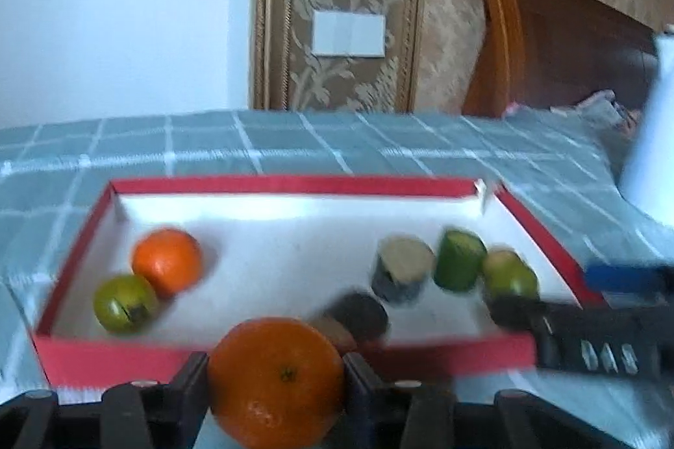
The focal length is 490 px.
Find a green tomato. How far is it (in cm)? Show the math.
Position in the image: (126, 300)
Endpoints: (111, 276), (138, 329)
Size in the image = sqrt((138 - 111)^2 + (329 - 276)^2) = 59 px
Real size: about 3.1 cm
Depth = focal length * real size / size in the image = 490 * 3.1 / 59 = 25.7 cm
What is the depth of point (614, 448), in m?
0.06
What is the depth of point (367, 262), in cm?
33.6
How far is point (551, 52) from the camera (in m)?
1.15
